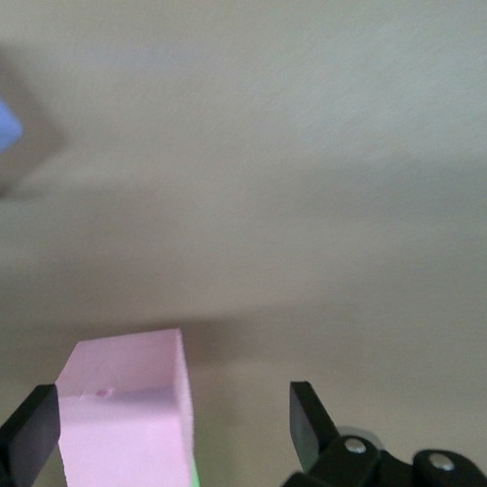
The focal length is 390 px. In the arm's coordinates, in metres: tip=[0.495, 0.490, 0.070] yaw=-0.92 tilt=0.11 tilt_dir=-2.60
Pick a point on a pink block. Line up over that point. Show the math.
Pink block: at (129, 416)
Going straight down, the gripper lands at: (178, 371)
Gap right in the picture ≈ -0.020 m
Gap up in the picture ≈ -0.013 m
Picture right, in the arm's axes = (cos(yaw), sin(yaw)) = (cos(-0.92), sin(-0.92)) = (0.606, -0.796)
Picture up, in the arm's axes = (-sin(yaw), cos(yaw)) = (0.796, 0.606)
Move = gap right * picture right + gap up * picture up = -0.020 * (0.606, -0.796) + (-0.013) * (0.796, 0.606) = (-0.022, 0.008) m
Goal = tip + move = (0.495, 0.490) + (-0.022, 0.008) = (0.473, 0.498) m
Length of the move = sqrt((-0.022)^2 + 0.008^2) = 0.023 m
Already lined up (within 0.02 m)? 0.023 >= 0.02, so no
